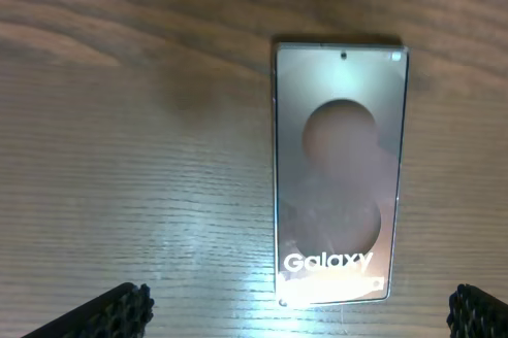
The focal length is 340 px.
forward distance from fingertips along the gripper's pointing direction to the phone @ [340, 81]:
0.125 m.
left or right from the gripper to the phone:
Right.
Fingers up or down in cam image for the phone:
Up.
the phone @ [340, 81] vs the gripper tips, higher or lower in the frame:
Higher.
